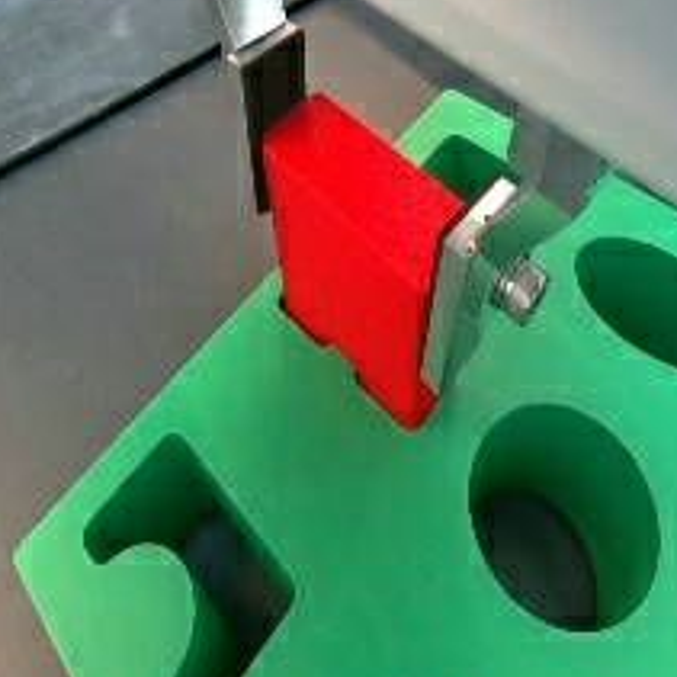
The depth of the point at (312, 296) is 17.0 cm.
The distance of the point at (518, 675) from the block located at (348, 255) is about 9.4 cm.
The camera sees the block located at (348, 255) at a depth of 14.2 cm.
In camera coordinates, the point at (280, 75) has a depth of 14.8 cm.
From where the picture was taken, the point at (309, 20) is about 37.6 cm away.
Looking through the camera, the point at (518, 675) is about 12.6 cm away.
From the look of it, the point at (572, 49) is 6.6 cm from the camera.
